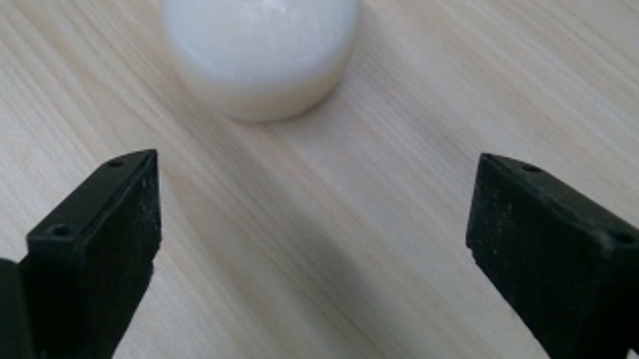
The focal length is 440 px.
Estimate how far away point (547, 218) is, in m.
0.073
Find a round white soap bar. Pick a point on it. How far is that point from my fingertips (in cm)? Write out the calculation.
Where the fingertips would meet: at (306, 168), depth ≈ 11.2 cm
Round white soap bar: at (261, 17), depth ≈ 13.3 cm
Ahead = object depth − fingertip depth = 13.3 − 11.2 = 2.1 cm
Right of the fingertips ≈ -1.2 cm
Down from the fingertips ≈ -4.5 cm
Straight-line distance = √(ahead² + right² + down²) = √(2.1² + (-1.2)² + (-4.5)²) = 5.1 cm
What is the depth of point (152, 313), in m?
0.149
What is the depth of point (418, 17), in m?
0.174
